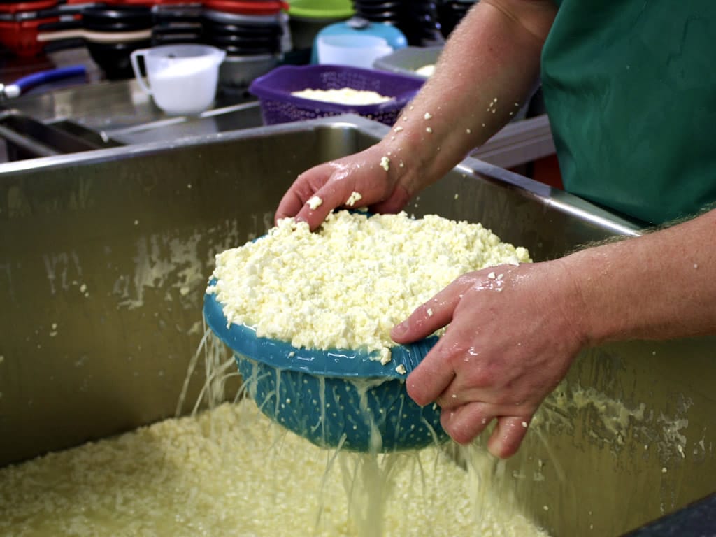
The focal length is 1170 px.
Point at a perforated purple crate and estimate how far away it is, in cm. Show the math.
Position in the image: (330, 79)
Edge pixels: (252, 93), (419, 89)
Apparent size = √((419 - 252)² + (93 - 89)²) = 167 px
Physical size ≈ 24.3 cm
Distance from the camera = focal length × physical size / apparent size = 1170 × 24.3 / 167 = 170.2 cm
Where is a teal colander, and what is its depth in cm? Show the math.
Position in the image: (331, 389)
Edge pixels: (204, 316), (447, 436)
Apparent size = √((447 - 204)² + (436 - 316)²) = 271 px
Physical size ≈ 23.2 cm
Distance from the camera = focal length × physical size / apparent size = 1170 × 23.2 / 271 = 100.2 cm
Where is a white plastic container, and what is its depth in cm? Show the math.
Position in the image: (180, 76)
Edge pixels: (134, 70), (217, 81)
Apparent size = √((217 - 134)² + (81 - 70)²) = 84 px
Physical size ≈ 13.5 cm
Distance from the camera = focal length × physical size / apparent size = 1170 × 13.5 / 84 = 188.0 cm
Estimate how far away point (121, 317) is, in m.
1.336
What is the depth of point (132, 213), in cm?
130.0
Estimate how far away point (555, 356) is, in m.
0.939
